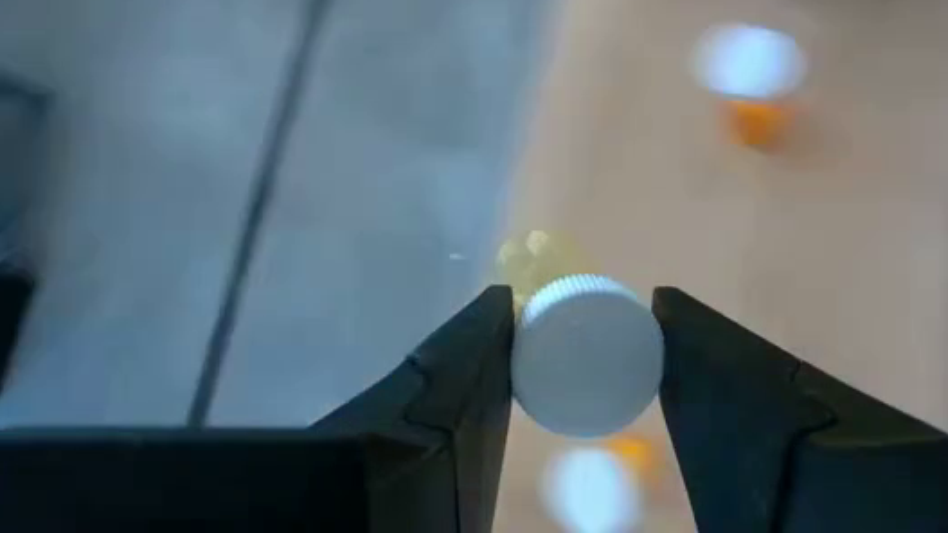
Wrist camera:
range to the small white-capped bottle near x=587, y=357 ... 4 in.
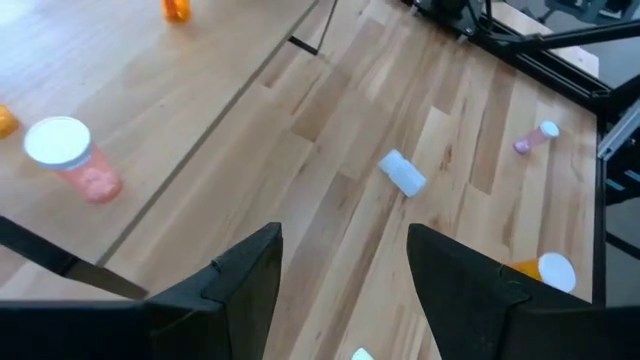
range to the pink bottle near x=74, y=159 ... 6 in.
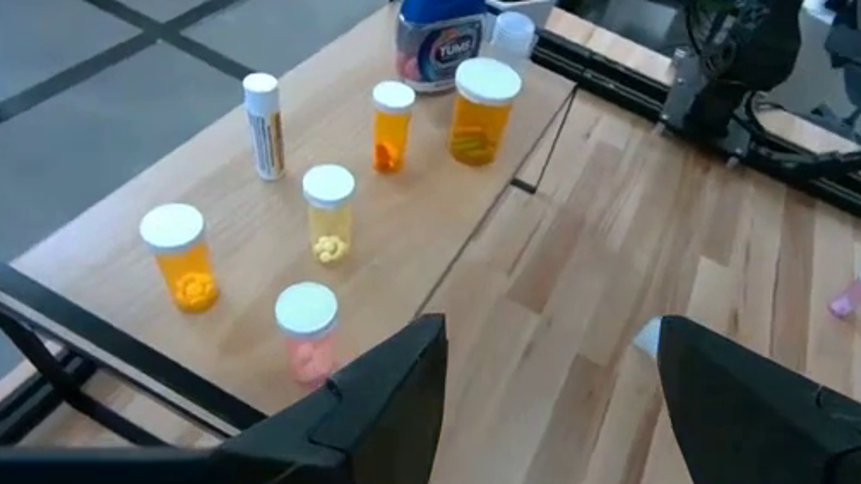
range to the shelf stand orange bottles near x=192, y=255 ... 11 in.
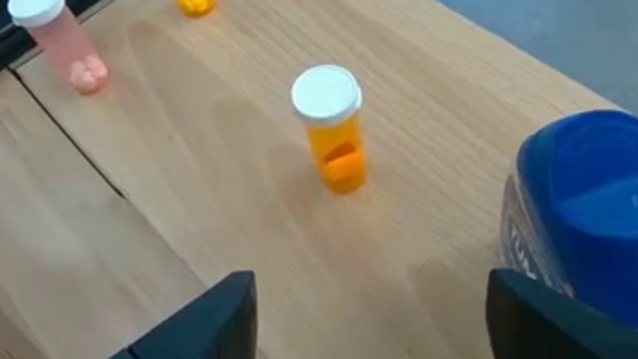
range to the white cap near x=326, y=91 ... 9 in.
